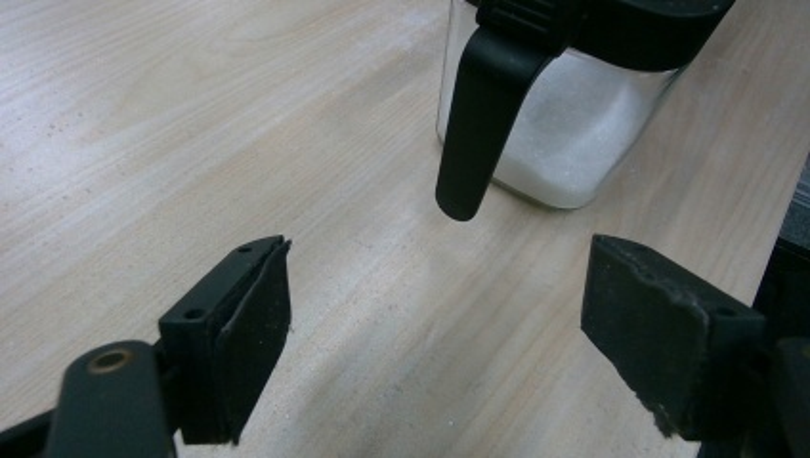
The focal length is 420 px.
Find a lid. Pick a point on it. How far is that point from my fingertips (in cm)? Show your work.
Where the fingertips would meet: at (440, 256), depth ≈ 11.4 cm
Lid: at (644, 35), depth ≈ 9.9 cm
Ahead = object depth − fingertip depth = 9.9 − 11.4 = -1.5 cm
Right of the fingertips ≈ 4.8 cm
Down from the fingertips ≈ -5.4 cm
Distance = √(ahead² + right² + down²) = √((-1.5)² + 4.8² + (-5.4)²) = 7.4 cm
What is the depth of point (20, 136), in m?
0.17
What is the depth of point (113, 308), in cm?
13.5
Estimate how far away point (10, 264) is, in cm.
14.2
